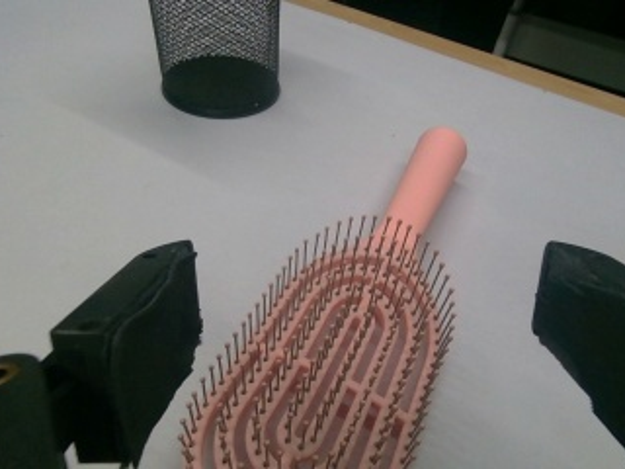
Looking through the camera, the brush handle is about 232 millimetres away.
The brush handle measures 24 millimetres across.
